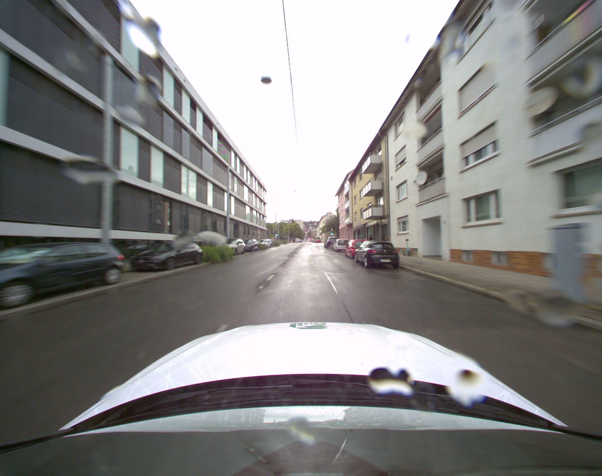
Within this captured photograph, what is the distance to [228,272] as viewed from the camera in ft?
33.9

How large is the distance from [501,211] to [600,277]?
12.0ft

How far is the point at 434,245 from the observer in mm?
15151

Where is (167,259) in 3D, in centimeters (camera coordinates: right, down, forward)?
(-677, 108, 1106)

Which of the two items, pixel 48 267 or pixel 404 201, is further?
pixel 404 201

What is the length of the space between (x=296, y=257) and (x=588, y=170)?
50.3ft

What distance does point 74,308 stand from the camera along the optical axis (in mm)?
5356

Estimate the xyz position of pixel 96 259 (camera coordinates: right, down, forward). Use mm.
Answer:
(-6725, 717, 7270)

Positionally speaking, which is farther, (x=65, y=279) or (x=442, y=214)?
(x=442, y=214)

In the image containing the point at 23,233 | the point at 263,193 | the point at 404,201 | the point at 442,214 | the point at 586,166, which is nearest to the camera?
the point at 586,166

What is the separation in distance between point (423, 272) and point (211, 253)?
42.6 ft

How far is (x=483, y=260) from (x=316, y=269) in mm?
7486

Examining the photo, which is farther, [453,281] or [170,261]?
[170,261]

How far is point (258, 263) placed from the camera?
14.5m

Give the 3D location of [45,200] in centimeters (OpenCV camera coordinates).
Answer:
(-1172, -162, 1015)

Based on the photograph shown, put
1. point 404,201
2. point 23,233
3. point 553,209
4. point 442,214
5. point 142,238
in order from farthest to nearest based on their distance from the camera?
point 404,201 > point 142,238 > point 442,214 > point 23,233 > point 553,209

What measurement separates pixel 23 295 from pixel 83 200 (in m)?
8.70

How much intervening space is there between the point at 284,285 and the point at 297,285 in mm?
450

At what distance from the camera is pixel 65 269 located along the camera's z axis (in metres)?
6.39

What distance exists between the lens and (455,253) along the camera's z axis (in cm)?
1189

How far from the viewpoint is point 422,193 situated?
49.7 feet

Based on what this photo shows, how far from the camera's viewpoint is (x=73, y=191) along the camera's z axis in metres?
11.4

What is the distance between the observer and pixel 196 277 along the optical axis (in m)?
9.27
